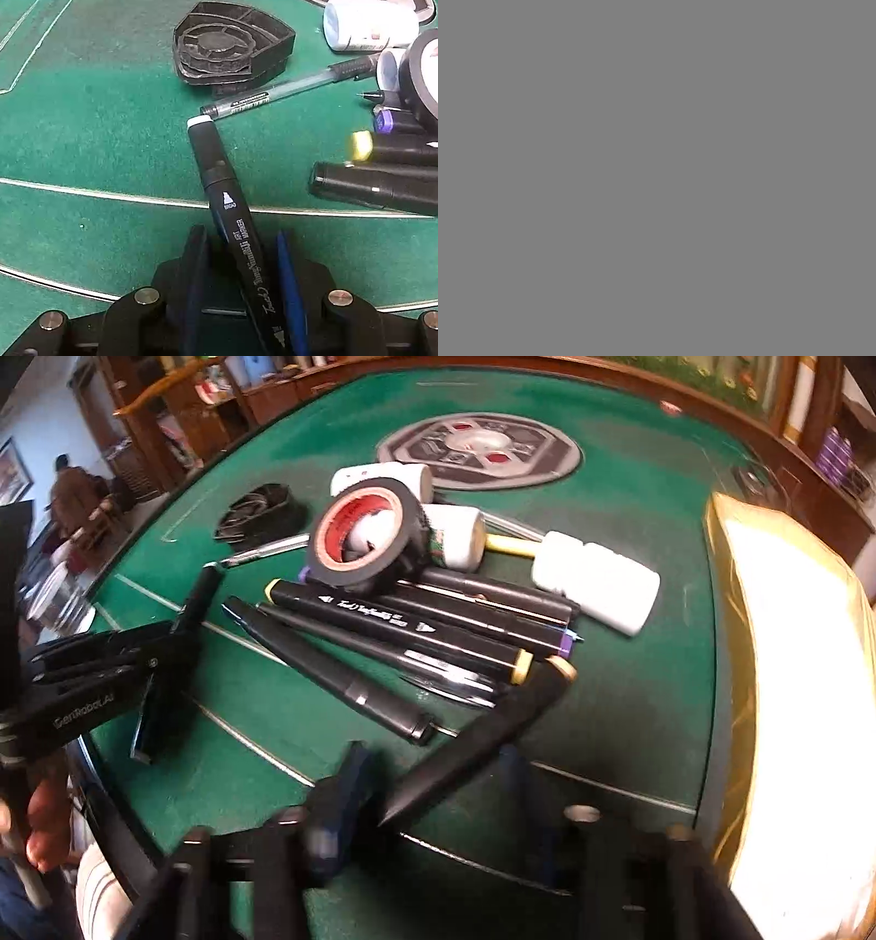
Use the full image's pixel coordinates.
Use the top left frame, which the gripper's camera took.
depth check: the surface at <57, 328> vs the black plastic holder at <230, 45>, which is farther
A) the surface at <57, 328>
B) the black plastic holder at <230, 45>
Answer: B
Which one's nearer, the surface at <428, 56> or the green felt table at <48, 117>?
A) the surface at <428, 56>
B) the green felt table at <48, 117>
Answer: A
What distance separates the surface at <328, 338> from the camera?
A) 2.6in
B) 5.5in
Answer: A
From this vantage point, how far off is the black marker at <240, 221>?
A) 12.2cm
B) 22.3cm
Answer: A
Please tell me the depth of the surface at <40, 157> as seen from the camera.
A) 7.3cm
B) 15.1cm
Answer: B
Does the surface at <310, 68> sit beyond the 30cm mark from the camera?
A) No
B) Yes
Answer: A
